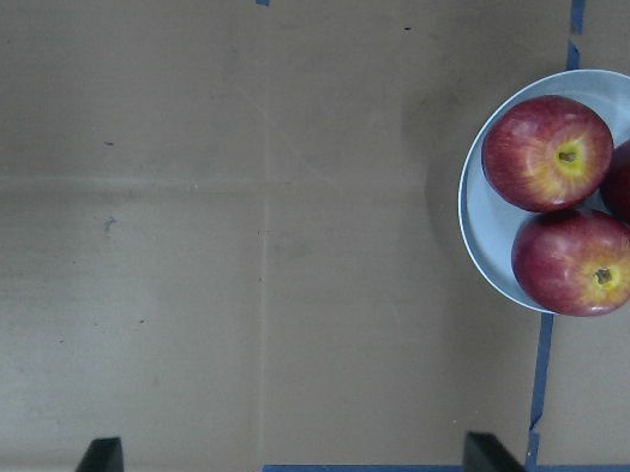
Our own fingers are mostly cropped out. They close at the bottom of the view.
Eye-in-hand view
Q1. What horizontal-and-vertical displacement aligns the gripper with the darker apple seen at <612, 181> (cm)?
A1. right by 24.8, up by 8.1

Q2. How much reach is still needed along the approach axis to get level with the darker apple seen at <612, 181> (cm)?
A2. 25.1

